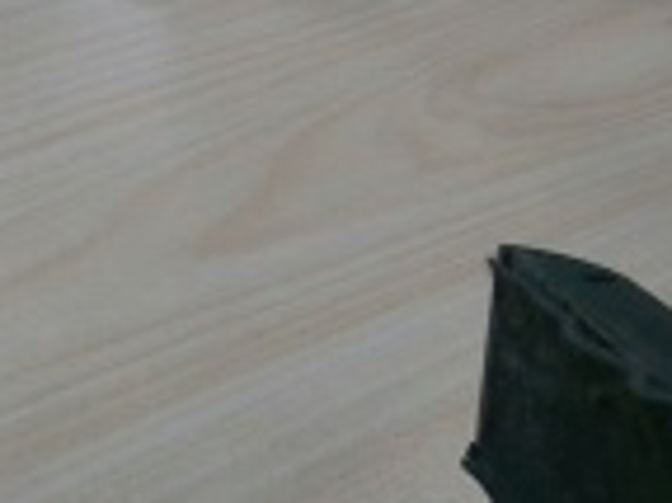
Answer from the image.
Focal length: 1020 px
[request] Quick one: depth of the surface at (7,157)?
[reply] Approximately 21.5 centimetres.
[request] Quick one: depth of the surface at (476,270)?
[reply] Approximately 20.2 centimetres.
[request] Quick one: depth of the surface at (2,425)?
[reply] Approximately 15.7 centimetres.
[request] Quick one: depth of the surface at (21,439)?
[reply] Approximately 15.5 centimetres.
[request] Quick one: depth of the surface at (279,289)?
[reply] Approximately 19.1 centimetres.
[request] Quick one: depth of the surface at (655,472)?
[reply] Approximately 7.7 centimetres.
